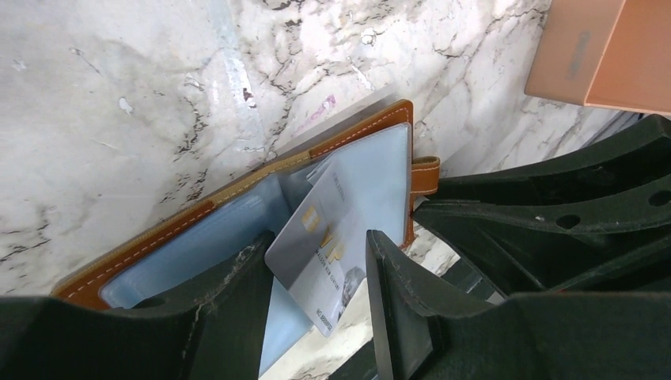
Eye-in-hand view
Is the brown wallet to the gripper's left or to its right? Left
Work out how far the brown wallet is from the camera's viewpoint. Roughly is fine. Approx. 11 cm
